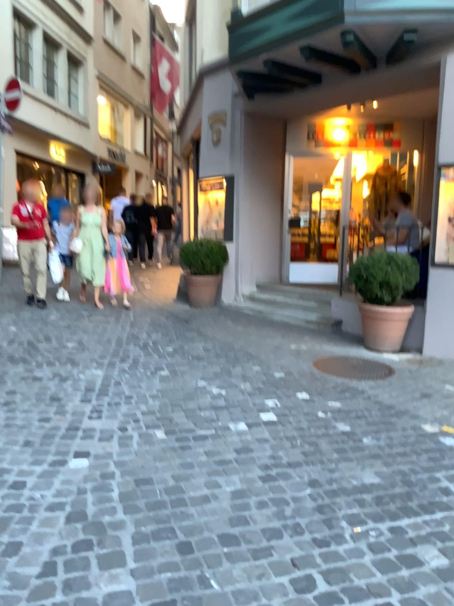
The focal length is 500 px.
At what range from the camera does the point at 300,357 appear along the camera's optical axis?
4.63 meters

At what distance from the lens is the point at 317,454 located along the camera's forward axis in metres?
2.81

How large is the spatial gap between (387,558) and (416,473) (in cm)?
77

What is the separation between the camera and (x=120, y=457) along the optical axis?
268cm

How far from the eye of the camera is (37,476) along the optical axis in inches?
96.4

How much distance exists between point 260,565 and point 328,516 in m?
0.52

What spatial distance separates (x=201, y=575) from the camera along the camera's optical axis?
5.74 feet

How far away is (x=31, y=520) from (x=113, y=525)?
0.35m

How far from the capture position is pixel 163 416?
3273 mm

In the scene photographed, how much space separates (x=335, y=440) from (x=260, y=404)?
67cm

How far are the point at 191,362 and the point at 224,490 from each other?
2.06m

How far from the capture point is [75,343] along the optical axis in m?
4.61

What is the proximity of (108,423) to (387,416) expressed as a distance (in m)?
1.85

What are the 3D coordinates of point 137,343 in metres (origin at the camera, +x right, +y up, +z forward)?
(-0.85, -0.45, 4.77)

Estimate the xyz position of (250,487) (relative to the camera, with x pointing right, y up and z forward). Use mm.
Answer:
(119, -928, 2428)

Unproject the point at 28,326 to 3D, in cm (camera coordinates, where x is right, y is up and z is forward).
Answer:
(-194, -30, 491)

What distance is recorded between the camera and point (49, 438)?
114 inches

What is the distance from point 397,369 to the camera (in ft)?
14.8
